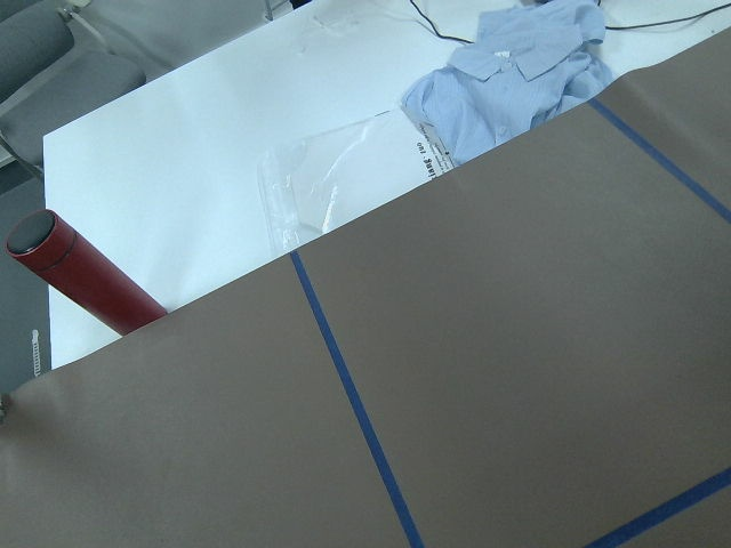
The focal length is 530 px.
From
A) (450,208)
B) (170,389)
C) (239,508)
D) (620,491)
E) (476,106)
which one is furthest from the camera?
(476,106)

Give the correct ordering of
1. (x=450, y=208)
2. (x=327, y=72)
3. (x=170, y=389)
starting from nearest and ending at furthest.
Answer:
1. (x=170, y=389)
2. (x=450, y=208)
3. (x=327, y=72)

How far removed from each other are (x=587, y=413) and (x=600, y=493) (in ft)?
0.210

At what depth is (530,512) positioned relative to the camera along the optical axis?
0.418 m

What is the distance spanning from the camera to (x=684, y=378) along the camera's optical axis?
0.448m

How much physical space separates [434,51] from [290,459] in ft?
2.178

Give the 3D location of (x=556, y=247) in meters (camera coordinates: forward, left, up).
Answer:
(0.542, -0.195, 0.030)

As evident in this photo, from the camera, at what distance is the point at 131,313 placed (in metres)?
0.599

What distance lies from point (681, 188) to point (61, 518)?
0.693m

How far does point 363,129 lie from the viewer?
0.784 m

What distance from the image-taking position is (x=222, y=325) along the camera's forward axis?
0.574m

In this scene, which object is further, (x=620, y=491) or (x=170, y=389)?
(x=170, y=389)

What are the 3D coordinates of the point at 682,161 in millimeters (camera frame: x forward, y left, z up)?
(566, -339, 123)

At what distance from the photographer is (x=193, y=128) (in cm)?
87.7

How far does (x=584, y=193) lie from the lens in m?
0.571

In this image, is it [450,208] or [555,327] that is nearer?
[555,327]

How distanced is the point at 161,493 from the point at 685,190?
59.8 cm

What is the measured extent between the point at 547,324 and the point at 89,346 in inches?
21.44

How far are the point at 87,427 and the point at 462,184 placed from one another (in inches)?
18.88

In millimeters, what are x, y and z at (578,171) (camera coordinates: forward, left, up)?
(587, -236, 116)

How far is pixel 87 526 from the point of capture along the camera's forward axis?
487 millimetres

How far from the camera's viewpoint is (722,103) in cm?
59.8

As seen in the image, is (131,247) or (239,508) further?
(131,247)
